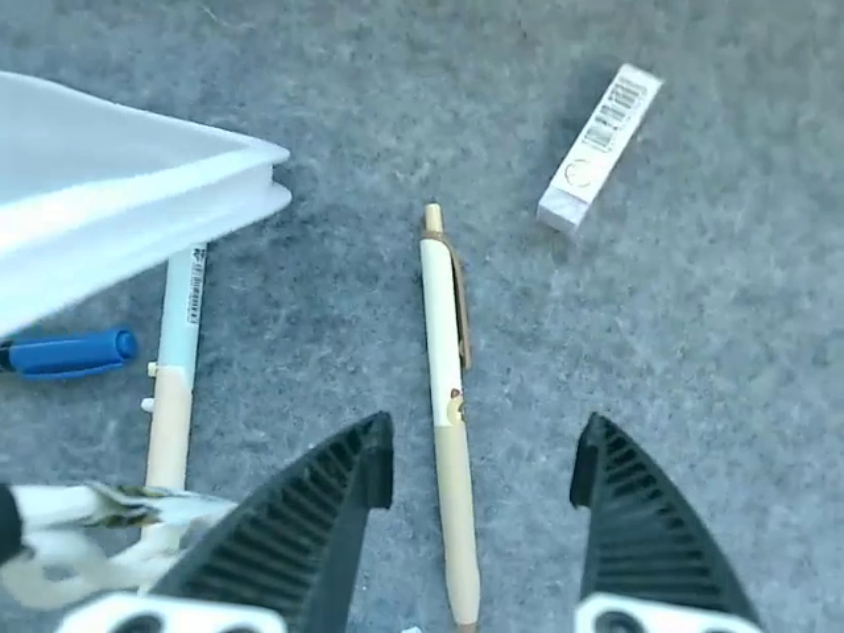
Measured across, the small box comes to 15 mm.
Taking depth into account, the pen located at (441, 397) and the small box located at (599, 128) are 104 mm apart.
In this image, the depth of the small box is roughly 198 mm.
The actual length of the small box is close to 60 mm.
